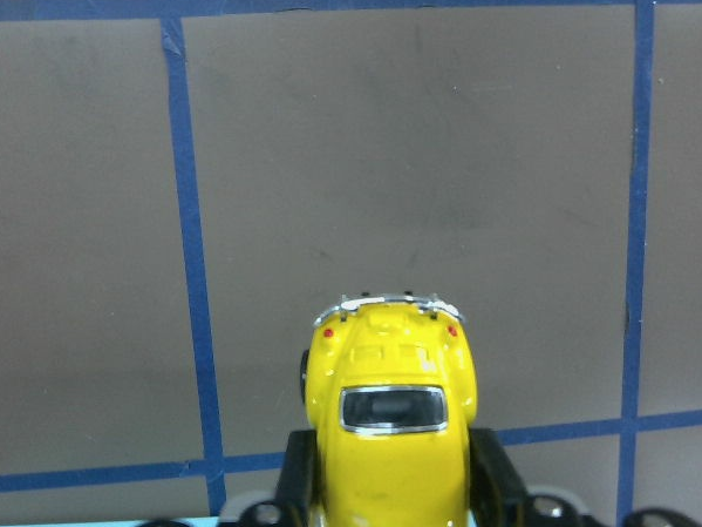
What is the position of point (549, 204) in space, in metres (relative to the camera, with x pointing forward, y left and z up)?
(0.291, -0.107, 0.032)

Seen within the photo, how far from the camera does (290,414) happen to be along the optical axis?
11.82 inches

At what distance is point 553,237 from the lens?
0.295m

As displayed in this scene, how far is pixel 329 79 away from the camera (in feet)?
0.892

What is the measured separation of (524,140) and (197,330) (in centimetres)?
20.0

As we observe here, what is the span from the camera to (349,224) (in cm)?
28.5

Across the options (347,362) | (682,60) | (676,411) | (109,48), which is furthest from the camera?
(676,411)

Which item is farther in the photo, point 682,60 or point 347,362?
point 682,60

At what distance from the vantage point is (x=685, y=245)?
302mm

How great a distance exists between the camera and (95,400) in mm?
291

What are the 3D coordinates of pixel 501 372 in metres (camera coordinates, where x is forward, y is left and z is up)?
(0.306, -0.085, -0.062)

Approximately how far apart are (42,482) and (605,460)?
1.050ft

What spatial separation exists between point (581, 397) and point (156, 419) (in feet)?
0.786

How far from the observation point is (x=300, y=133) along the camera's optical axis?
275mm

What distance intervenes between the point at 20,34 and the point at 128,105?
58 millimetres

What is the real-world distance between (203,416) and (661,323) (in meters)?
0.263

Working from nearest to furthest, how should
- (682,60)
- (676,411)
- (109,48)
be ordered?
(109,48) < (682,60) < (676,411)

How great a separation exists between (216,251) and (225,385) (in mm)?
73

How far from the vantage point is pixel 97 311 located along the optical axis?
0.283m

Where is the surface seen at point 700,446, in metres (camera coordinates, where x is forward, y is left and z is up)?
(0.324, -0.211, -0.110)

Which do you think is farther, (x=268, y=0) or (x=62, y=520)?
(x=62, y=520)

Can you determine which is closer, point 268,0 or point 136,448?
point 268,0

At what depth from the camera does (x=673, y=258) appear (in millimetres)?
302
